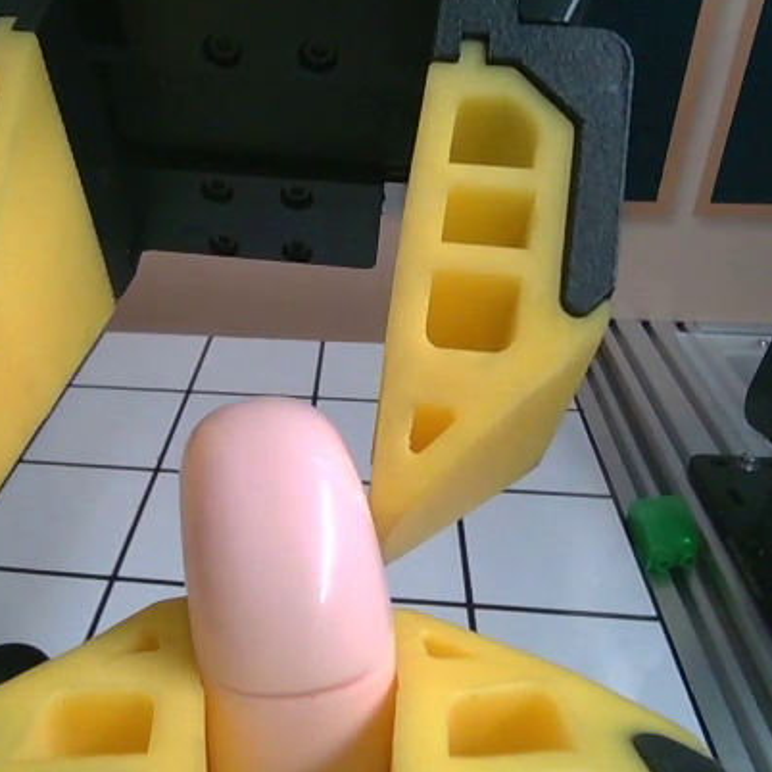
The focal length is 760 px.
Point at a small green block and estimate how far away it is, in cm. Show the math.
Location: (661, 525)
Edges: (652, 498), (675, 567)
Span in the image = sqrt((675 - 652)**2 + (567 - 498)**2) = 73 px
Actual span ~ 4.2 cm
Depth = focal length * actual span / span in the image = 760 * 4.2 / 73 = 43.7 cm
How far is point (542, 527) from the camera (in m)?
0.464
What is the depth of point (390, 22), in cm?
11.9
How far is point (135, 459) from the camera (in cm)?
52.9
